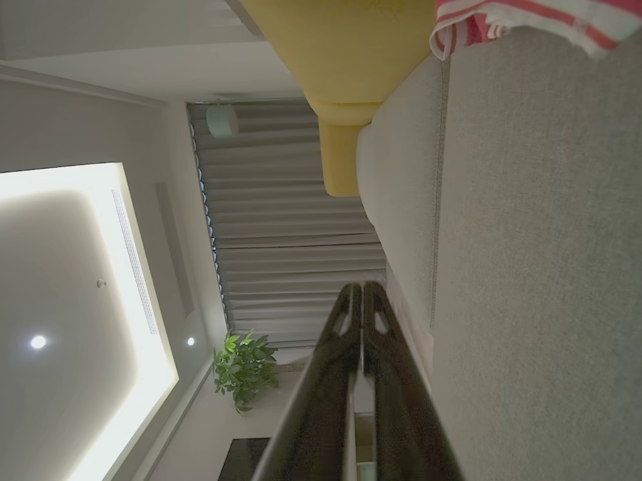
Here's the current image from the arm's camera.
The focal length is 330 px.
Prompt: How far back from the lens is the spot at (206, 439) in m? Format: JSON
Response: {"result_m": 3.02}

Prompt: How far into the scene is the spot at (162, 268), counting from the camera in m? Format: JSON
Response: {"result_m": 3.56}

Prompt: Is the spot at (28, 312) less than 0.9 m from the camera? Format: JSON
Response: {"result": false}

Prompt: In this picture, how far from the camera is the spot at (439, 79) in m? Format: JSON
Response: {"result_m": 0.53}

